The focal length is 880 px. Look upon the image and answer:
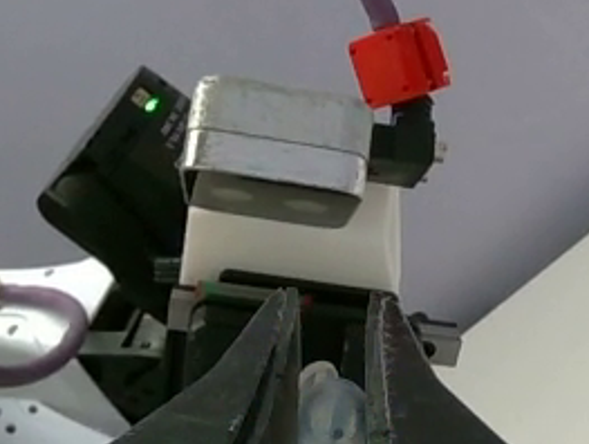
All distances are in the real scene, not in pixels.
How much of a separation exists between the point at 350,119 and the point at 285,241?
0.050 m

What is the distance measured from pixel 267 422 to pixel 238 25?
0.625 meters

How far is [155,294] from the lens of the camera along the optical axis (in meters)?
0.315

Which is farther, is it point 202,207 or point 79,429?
point 79,429

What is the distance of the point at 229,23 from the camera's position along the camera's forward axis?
69.6cm

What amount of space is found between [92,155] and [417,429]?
22.6 cm

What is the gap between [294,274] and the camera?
0.807 ft

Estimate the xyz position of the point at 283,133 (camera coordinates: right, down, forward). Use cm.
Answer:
(-0.2, -2.0, 20.1)

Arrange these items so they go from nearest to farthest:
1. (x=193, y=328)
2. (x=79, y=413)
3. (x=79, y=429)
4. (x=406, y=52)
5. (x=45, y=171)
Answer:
(x=406, y=52) < (x=193, y=328) < (x=79, y=413) < (x=79, y=429) < (x=45, y=171)

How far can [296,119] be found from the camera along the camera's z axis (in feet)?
0.661

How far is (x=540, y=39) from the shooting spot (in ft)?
2.284

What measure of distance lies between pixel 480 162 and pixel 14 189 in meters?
0.399

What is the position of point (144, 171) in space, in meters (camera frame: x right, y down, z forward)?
(-0.050, -0.017, 0.298)

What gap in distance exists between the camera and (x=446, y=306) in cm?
82.5

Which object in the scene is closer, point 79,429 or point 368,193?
point 368,193

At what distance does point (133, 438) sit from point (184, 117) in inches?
8.92

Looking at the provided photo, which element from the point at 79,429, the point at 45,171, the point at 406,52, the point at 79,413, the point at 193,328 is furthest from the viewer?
the point at 45,171

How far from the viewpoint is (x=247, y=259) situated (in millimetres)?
246

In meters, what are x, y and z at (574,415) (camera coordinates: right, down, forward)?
(0.200, 0.138, 0.616)

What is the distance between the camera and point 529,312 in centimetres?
73.4

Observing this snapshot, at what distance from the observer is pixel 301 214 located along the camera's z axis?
226 mm

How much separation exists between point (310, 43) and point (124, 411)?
0.399 m

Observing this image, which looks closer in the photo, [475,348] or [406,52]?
[406,52]
